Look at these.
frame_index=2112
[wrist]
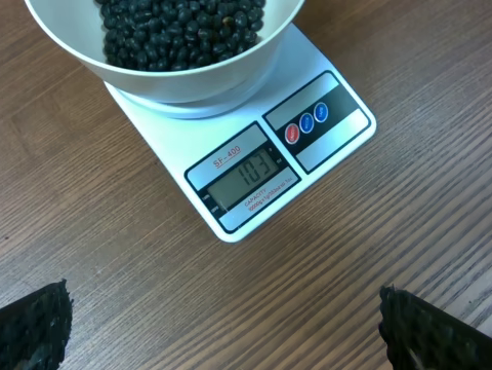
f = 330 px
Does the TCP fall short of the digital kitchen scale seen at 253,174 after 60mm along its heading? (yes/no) yes
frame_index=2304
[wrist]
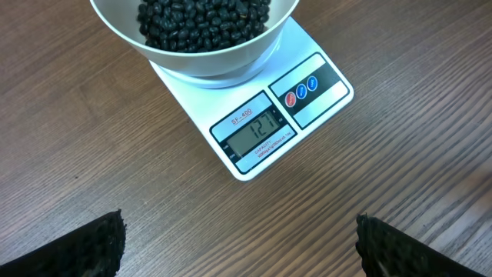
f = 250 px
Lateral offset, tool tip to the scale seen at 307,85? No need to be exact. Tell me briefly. Roughly 62mm right for the scale seen at 307,85.
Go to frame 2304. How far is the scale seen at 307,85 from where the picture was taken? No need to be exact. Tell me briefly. 253mm, roughly.
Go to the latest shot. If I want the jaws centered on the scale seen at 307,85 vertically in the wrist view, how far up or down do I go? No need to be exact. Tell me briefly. Looks like 10mm up.
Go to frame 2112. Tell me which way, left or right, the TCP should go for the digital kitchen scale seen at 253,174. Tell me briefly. Looks like right.
